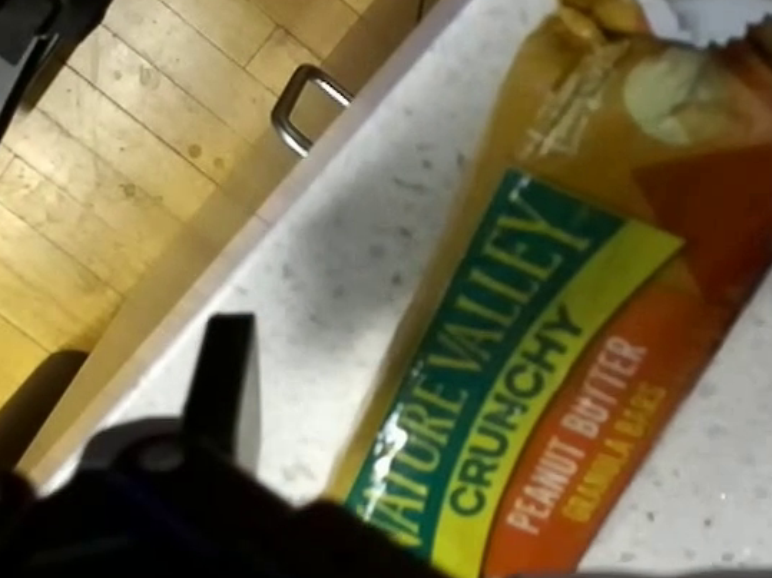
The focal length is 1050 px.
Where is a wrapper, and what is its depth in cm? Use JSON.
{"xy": [673, 115], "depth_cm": 13.2}
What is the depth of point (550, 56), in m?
0.14
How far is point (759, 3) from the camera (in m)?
0.13
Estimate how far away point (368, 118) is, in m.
0.16
